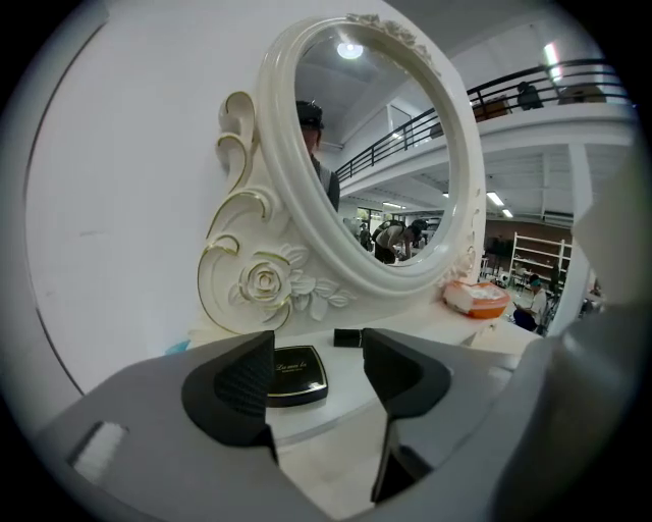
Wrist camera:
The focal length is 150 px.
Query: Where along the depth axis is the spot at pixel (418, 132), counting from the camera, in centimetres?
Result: 265.0
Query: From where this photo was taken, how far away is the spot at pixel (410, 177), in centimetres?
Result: 307.4
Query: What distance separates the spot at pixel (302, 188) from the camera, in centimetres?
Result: 16.4
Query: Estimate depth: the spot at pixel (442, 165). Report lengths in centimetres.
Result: 211.5
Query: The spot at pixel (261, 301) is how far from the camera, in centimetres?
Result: 16.7
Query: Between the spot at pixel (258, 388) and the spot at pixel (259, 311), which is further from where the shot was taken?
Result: spot at pixel (259, 311)
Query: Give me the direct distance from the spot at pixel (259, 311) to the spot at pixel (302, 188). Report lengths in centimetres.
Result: 16.1
